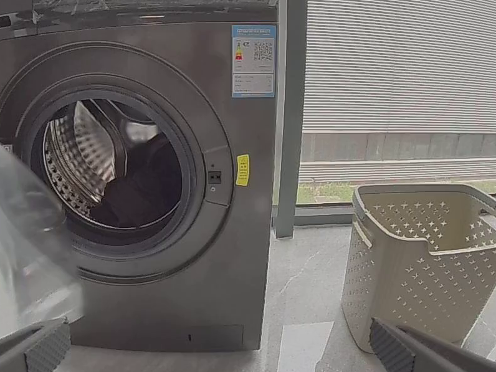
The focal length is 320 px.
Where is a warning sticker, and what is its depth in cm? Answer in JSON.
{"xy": [254, 45], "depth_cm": 47.1}
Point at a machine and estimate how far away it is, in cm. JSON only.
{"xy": [125, 68], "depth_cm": 48.4}
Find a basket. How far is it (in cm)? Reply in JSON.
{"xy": [429, 254], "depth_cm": 55.1}
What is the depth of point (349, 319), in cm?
74.7
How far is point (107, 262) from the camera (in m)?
0.61
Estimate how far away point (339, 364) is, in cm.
65.9
